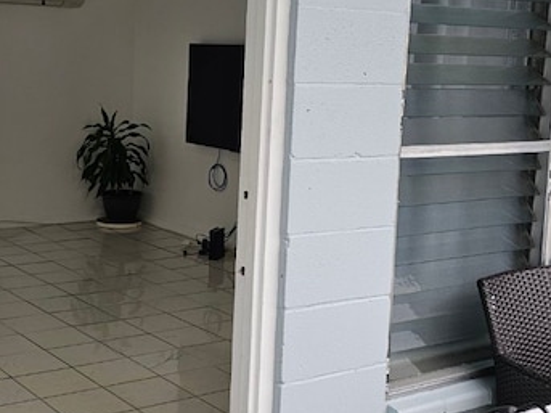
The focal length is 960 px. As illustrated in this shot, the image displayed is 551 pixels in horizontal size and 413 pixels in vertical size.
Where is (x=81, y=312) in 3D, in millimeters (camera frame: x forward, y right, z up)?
(5433, -1105, -603)

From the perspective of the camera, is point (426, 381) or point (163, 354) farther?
point (163, 354)

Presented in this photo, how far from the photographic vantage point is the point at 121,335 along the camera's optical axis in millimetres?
5050

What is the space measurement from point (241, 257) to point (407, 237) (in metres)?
0.58

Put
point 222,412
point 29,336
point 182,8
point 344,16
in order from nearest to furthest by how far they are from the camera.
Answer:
point 344,16 < point 222,412 < point 29,336 < point 182,8

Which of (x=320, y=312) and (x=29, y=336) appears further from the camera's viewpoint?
(x=29, y=336)

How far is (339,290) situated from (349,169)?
1.10ft

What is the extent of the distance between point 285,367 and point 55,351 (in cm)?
242

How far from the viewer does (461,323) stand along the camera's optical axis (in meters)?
3.09

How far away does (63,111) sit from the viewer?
26.3 ft

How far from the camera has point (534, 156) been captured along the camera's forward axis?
3.15 metres

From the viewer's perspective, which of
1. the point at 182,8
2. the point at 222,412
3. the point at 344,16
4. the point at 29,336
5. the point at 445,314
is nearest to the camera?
the point at 344,16

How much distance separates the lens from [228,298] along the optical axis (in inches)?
237

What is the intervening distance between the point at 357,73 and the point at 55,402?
86.8 inches

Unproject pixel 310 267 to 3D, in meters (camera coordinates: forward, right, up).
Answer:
(2.61, 0.09, -0.16)

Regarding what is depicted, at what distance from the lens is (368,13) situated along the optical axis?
259 centimetres

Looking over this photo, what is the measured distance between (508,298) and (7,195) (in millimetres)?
5695

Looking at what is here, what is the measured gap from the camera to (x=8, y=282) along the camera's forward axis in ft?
19.9

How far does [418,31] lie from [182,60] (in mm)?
5088

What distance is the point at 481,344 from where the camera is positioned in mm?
3145

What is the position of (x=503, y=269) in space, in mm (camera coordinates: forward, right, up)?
(3185, 740, -202)

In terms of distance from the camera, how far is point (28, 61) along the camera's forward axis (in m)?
7.72

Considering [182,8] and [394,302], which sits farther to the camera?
[182,8]
